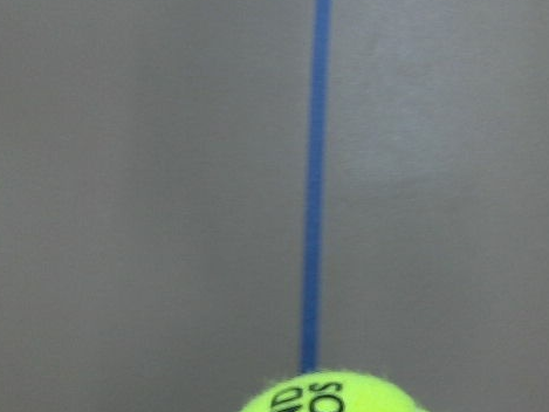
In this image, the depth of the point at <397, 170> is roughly 35.2 centimeters.
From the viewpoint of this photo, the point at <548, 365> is 31.4 centimeters away.
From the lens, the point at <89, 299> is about 36.4 centimeters away.
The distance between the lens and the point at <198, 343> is 34.7 centimeters.
